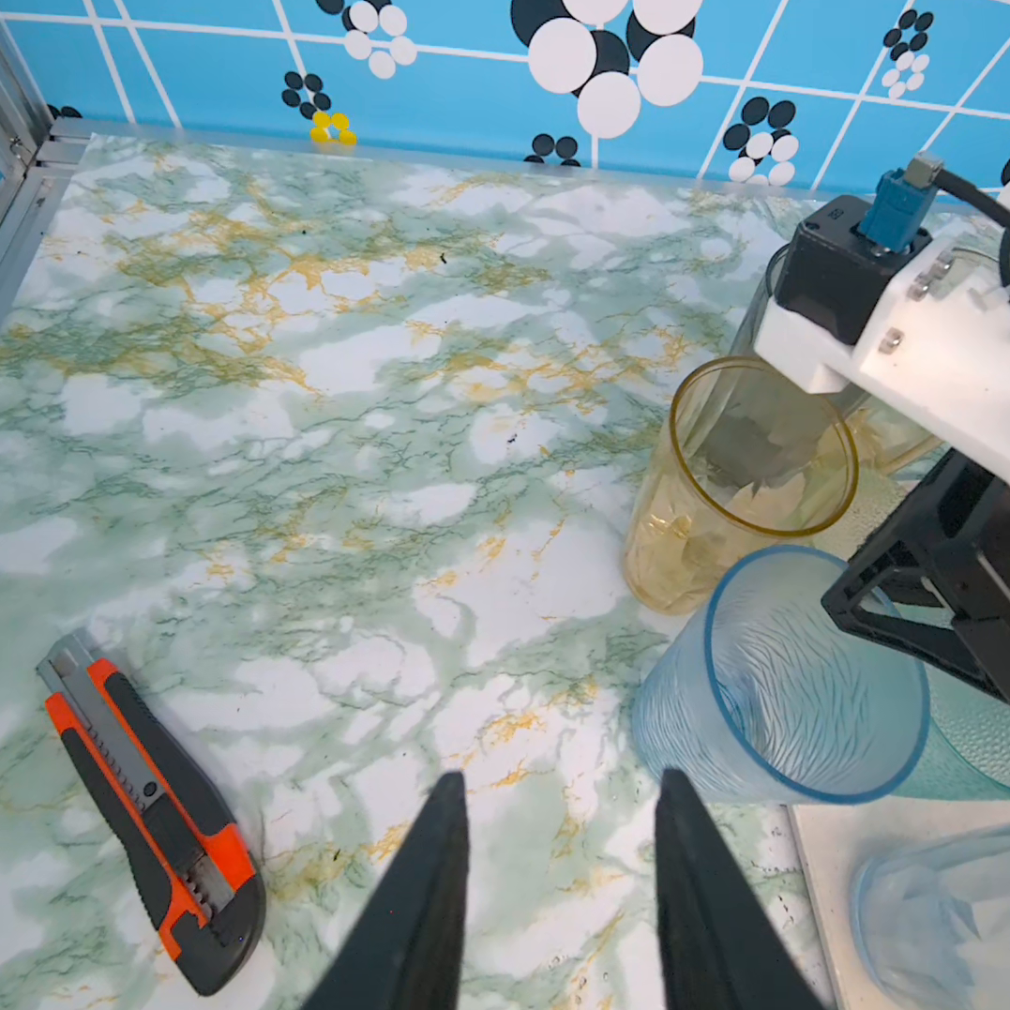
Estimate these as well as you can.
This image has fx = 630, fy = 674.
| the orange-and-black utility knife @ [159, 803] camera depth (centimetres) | 27 |
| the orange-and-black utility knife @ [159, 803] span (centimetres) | 16 |
